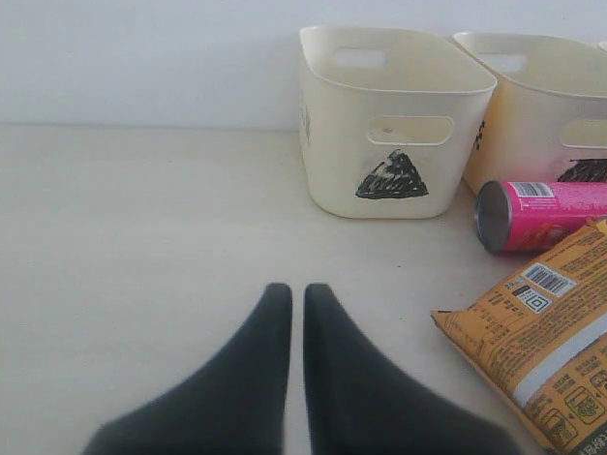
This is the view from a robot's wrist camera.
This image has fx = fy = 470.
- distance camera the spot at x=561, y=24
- I'd say 62.4 cm.
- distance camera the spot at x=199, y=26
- I'd say 58.4 cm.
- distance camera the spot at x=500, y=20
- I'd say 61.4 cm.
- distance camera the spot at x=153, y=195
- I'd say 51.7 cm.
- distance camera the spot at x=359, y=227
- I'd say 48.8 cm.
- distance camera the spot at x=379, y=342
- I'd say 36.2 cm.
